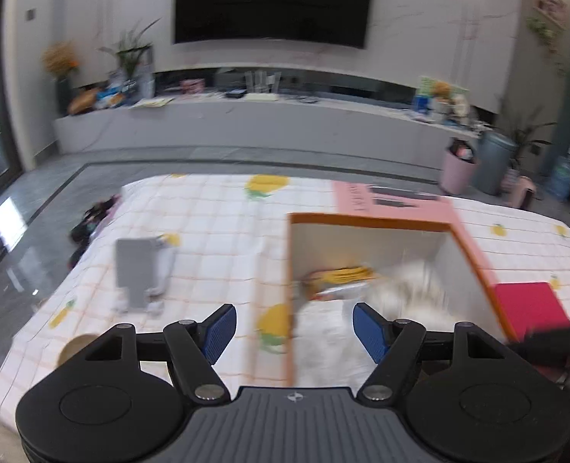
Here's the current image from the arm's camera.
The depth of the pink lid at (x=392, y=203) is 22 inches.
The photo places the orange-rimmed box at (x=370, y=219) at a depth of 13 inches.
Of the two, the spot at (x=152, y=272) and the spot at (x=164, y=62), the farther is the spot at (x=164, y=62).
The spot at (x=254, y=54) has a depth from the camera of 61 inches.
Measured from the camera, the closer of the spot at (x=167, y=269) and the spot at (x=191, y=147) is the spot at (x=167, y=269).
